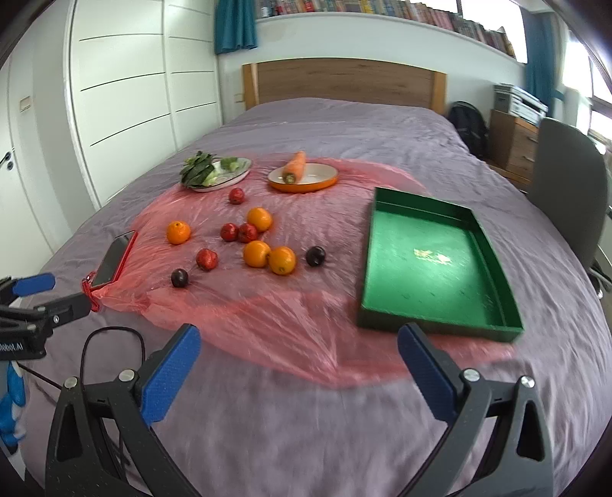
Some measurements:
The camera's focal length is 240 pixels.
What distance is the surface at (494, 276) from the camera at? 27 centimeters
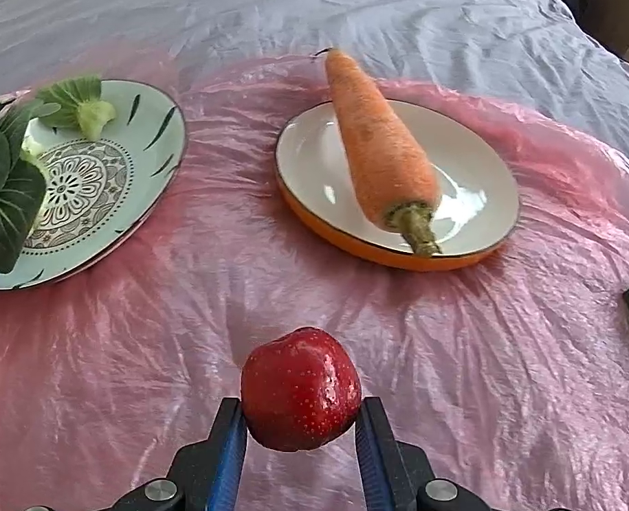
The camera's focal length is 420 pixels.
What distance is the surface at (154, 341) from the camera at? 19 centimeters
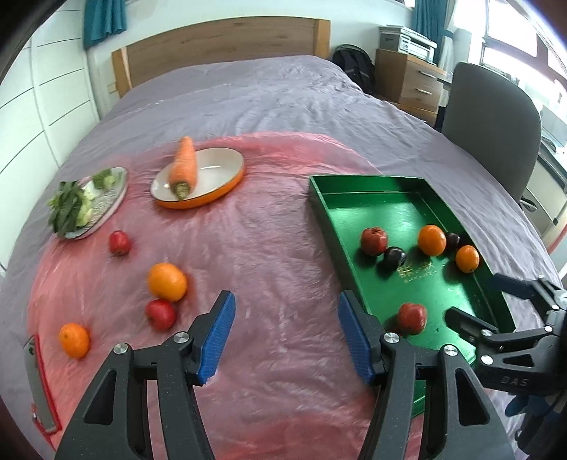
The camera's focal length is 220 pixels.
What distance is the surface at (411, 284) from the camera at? 22 centimeters
